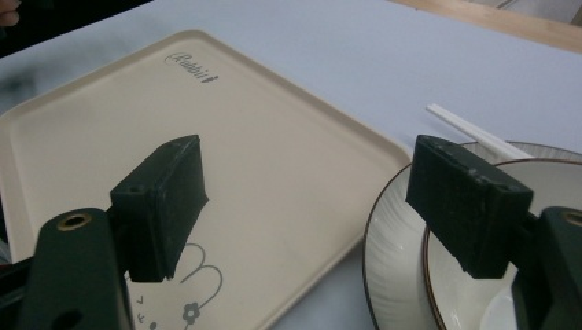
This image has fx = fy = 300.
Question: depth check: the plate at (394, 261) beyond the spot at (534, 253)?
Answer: Yes.

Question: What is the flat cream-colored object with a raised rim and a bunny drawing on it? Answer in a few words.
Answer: A serving tray

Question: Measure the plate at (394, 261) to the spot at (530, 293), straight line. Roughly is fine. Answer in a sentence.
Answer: The plate at (394, 261) and the spot at (530, 293) are 103 mm apart.

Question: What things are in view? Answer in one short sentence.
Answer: A cream tray, white dishes with dark rims, a thin white handle and black gripper fingers are in view on a pale surface.

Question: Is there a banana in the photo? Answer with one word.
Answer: No

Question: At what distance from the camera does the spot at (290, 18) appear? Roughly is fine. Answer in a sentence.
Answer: The depth of the spot at (290, 18) is 432 mm.

